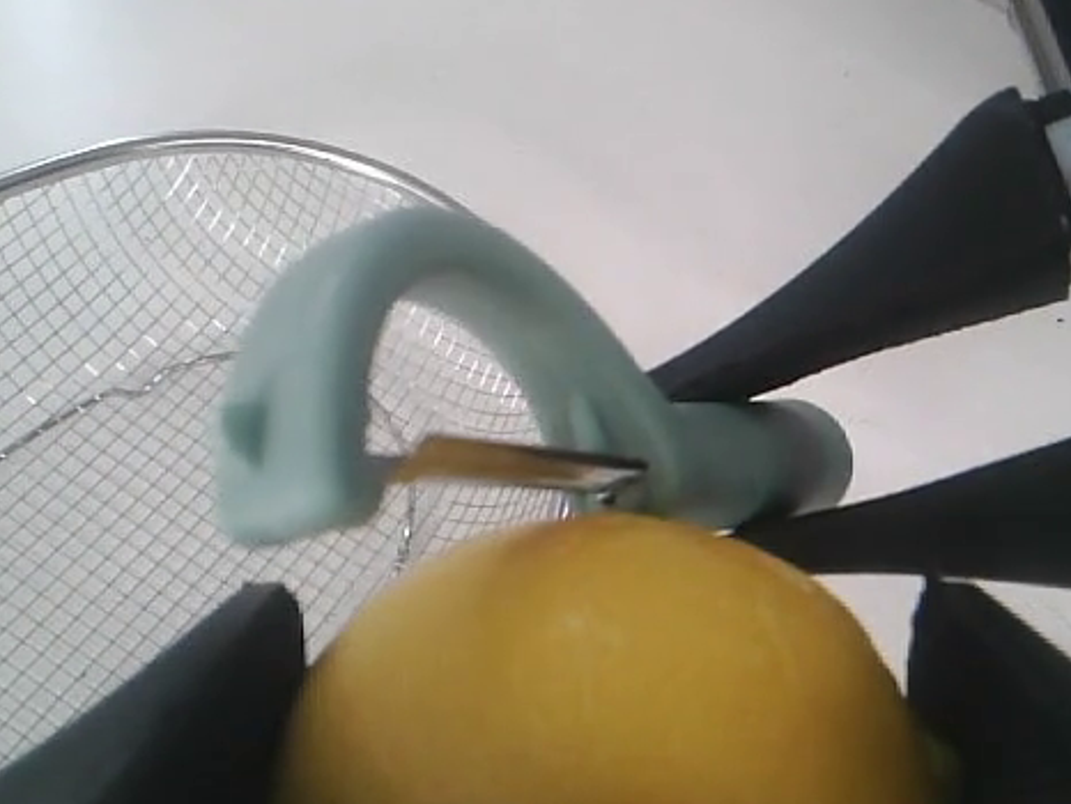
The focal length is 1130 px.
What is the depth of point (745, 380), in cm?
15.8
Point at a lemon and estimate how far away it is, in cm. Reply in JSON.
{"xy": [601, 738], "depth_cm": 8.8}
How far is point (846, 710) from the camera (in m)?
0.096
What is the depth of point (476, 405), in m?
0.367
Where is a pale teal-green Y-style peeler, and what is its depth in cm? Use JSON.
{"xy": [722, 467], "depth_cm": 15.2}
